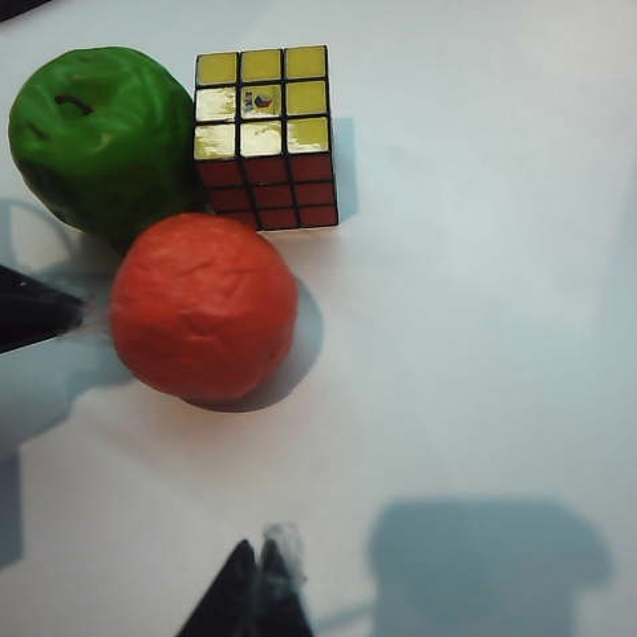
Along the approach axis, how far is the wrinkled orange-red round fruit ahead of the jaws, in cm? Roughly is fine. Answer in JSON.
=> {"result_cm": 12}
Relative to the TCP, is the wrinkled orange-red round fruit off to the right? Answer in JSON.
=> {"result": false}
